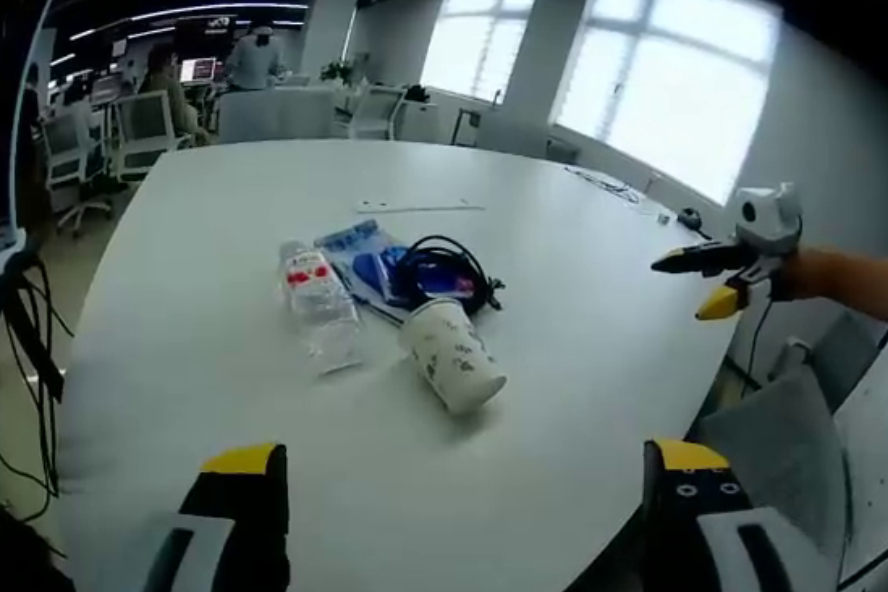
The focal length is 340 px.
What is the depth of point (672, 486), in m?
0.073
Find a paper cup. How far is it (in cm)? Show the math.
Location: (453, 355)
Edge pixels: (419, 306), (481, 407)
Size in the image = sqrt((481 - 419)^2 + (407 - 306)^2) = 119 px
Actual size: about 9.7 cm
Depth = focal length * actual size / size in the image = 340 * 9.7 / 119 = 27.7 cm
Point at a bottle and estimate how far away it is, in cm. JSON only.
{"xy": [321, 306], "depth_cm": 28.4}
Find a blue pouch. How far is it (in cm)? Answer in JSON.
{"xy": [363, 261], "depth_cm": 41.8}
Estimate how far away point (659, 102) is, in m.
2.026
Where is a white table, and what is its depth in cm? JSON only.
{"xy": [618, 382], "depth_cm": 37.3}
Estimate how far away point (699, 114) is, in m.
1.802
